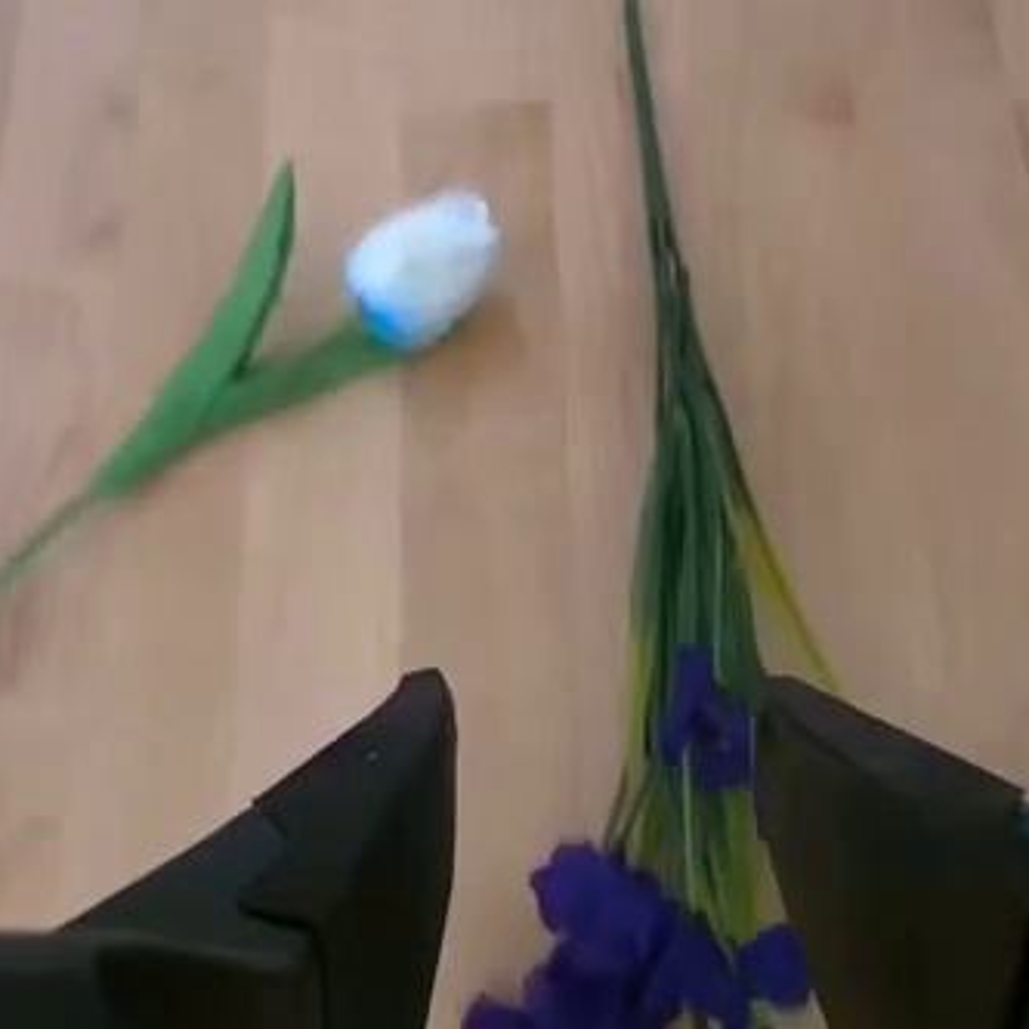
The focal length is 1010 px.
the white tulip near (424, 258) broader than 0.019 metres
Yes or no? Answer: yes
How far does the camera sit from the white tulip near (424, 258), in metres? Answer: Measured from the camera, the white tulip near (424, 258) is 0.270 metres away.
